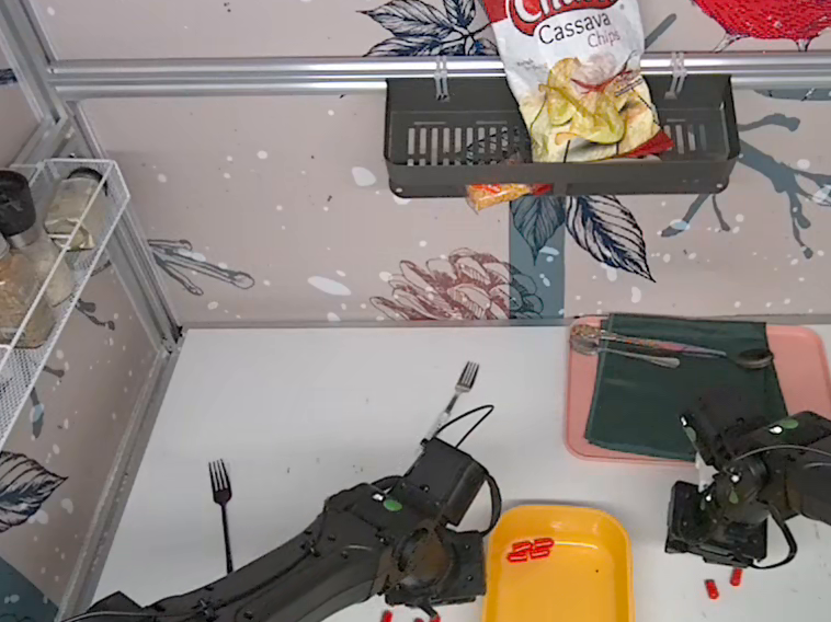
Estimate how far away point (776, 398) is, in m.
1.127
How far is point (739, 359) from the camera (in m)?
1.170
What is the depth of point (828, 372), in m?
1.160
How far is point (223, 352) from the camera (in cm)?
123.0
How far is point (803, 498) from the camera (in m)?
0.637
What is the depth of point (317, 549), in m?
0.574
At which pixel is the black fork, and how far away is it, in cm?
(218, 471), 105.1 cm
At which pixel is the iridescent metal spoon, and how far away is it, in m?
(592, 342), 1.202 m
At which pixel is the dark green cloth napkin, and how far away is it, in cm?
(659, 411), 111.9 cm
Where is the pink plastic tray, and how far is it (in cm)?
(804, 358), 117.9 cm
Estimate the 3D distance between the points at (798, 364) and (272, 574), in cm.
88.6
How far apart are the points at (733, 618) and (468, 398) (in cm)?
46.1
